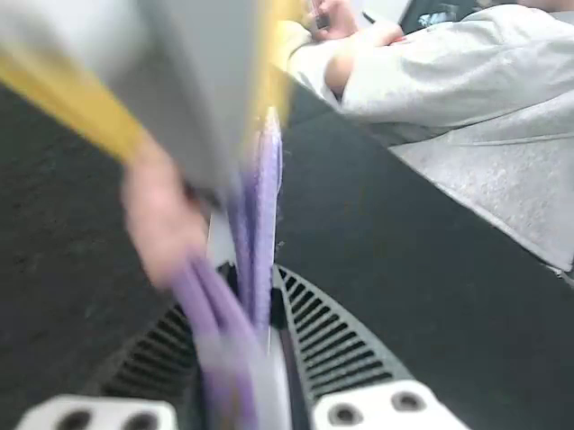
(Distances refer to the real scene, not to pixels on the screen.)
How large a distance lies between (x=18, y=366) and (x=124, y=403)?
195mm

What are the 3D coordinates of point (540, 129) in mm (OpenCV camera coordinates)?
(305, -104, 497)

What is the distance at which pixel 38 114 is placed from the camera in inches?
13.40

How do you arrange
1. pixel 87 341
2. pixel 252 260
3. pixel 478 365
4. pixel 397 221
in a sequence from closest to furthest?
pixel 252 260 → pixel 87 341 → pixel 478 365 → pixel 397 221

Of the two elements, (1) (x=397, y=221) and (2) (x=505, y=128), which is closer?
(1) (x=397, y=221)

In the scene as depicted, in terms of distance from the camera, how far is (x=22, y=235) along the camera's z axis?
27.1cm

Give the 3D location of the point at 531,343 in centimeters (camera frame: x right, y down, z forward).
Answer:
(19.5, 10.2, 33.1)

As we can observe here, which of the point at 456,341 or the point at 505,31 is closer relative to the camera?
the point at 456,341

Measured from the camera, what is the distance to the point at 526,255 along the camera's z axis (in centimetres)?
39.5

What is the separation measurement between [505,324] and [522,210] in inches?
8.98

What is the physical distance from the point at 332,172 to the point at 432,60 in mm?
259

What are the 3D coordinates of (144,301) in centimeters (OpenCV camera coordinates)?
(-9.2, 5.6, 26.5)

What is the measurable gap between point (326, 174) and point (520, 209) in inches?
10.96

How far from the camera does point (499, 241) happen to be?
0.398 meters

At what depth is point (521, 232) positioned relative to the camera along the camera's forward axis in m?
0.516

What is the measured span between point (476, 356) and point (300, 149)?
233mm

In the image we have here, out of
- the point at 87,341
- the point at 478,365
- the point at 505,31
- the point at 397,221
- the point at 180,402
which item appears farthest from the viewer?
the point at 505,31

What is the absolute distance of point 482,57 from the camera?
504 mm

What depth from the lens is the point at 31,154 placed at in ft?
1.028

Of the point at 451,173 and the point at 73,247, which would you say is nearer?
the point at 73,247

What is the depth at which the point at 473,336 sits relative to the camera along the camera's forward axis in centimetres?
32.1

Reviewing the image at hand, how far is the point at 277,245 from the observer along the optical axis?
0.323 m
